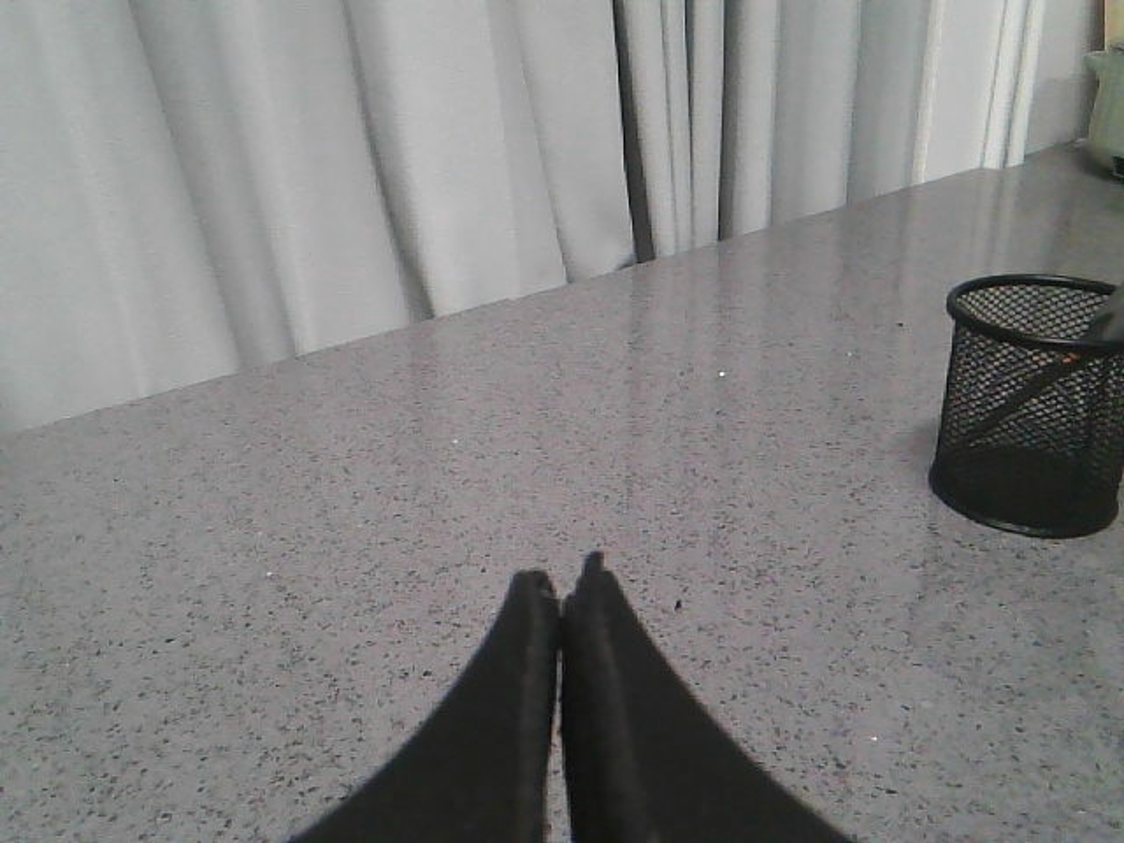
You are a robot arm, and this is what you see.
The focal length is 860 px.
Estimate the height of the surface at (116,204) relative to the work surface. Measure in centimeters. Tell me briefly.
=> The surface at (116,204) is 12.9 cm above the work surface.
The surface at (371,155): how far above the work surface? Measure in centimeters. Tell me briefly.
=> Relative to the work surface, the height of the surface at (371,155) is 12.7 cm.
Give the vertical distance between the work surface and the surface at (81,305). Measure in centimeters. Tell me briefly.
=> Relative to the work surface, the height of the surface at (81,305) is 6.8 cm.
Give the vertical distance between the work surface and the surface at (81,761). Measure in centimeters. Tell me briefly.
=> Measured up from the work surface, the surface at (81,761) is at 0.0 cm.
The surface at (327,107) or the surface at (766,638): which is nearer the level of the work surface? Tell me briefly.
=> The one that's lower is the surface at (766,638).
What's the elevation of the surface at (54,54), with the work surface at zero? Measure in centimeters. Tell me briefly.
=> Measured up from the work surface, the surface at (54,54) is at 21.4 cm.
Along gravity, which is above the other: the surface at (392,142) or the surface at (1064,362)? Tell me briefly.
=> Of the surface at (392,142) and the surface at (1064,362), the surface at (392,142) is higher.
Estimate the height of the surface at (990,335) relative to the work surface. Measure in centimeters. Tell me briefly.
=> Measured up from the work surface, the surface at (990,335) is at 9.2 cm.
